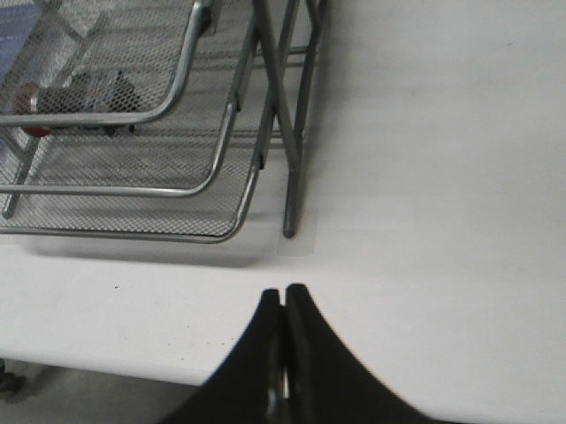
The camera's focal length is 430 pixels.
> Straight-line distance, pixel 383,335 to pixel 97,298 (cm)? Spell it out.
twenty-three centimetres
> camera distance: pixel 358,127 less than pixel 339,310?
no
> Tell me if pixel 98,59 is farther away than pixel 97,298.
no
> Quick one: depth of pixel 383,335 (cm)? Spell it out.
thirty centimetres
